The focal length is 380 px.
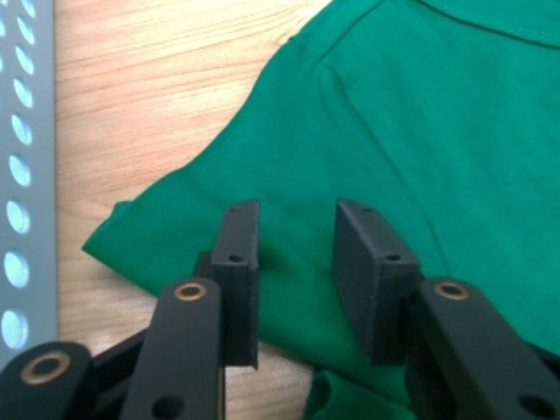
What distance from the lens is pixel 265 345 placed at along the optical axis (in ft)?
0.30

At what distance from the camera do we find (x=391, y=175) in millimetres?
108

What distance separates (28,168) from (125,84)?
54 millimetres

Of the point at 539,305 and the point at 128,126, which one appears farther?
the point at 128,126

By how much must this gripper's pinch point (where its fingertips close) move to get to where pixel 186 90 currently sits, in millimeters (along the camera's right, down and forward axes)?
(-39, -54, 30)

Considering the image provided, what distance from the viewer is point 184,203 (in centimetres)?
10.5

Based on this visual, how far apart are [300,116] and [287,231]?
0.04 metres

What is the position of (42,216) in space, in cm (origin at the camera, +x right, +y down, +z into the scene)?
(-7.3, 0.2, 11.1)

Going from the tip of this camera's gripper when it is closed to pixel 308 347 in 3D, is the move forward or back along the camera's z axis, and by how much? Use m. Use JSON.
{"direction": "back", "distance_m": 0.025}

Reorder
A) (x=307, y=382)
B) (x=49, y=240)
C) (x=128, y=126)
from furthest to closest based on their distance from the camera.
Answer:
(x=128, y=126) > (x=49, y=240) > (x=307, y=382)

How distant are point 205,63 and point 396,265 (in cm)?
11.5

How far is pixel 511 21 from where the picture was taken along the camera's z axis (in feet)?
0.49

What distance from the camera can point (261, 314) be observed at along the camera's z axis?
91 millimetres

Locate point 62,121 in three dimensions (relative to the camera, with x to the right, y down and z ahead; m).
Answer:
(-0.083, -0.034, 0.139)

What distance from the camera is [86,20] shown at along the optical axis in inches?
6.35

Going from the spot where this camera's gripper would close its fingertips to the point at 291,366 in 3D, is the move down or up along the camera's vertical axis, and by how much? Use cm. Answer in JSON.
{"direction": "down", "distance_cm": 3.2}

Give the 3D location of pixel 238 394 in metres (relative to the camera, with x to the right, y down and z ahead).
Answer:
(-0.011, 0.049, 0.100)

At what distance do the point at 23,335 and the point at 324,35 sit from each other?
13.6 centimetres

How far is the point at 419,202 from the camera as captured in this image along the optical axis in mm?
105

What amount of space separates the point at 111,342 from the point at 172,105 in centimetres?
8.5

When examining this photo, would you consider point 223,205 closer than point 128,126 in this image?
Yes

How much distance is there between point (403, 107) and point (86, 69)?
12.3 centimetres

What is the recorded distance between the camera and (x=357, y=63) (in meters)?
0.14

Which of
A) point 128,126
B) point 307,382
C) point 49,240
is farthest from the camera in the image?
point 128,126

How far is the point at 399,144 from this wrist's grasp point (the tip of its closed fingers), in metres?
0.04

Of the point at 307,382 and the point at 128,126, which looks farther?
the point at 128,126

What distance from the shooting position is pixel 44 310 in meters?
0.10
